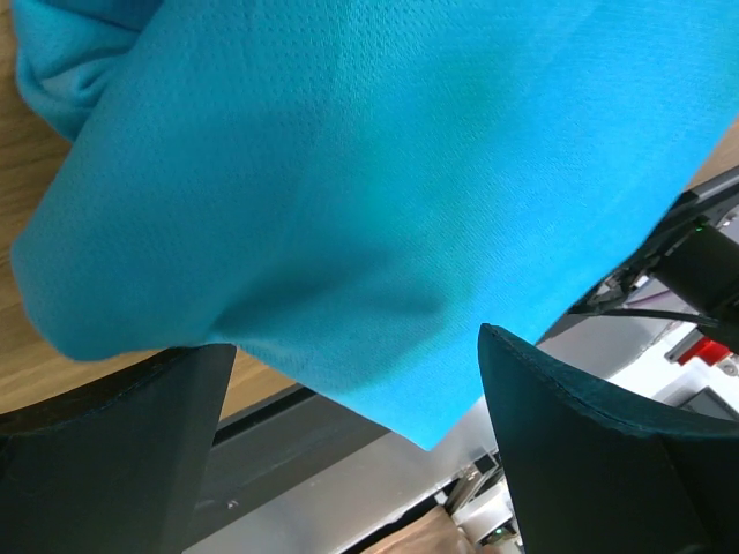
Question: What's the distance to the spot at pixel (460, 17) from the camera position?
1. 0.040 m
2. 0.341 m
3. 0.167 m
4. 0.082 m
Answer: 4

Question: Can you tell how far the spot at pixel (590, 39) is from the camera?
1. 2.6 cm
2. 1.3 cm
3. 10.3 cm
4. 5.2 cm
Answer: 3

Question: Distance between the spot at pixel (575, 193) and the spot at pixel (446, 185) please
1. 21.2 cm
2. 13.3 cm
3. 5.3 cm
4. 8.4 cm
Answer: 3

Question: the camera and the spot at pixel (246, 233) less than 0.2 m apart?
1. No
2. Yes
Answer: 2

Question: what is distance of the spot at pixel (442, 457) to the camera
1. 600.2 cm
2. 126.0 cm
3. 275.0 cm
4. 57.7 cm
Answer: 4

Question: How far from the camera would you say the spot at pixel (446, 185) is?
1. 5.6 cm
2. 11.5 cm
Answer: 2

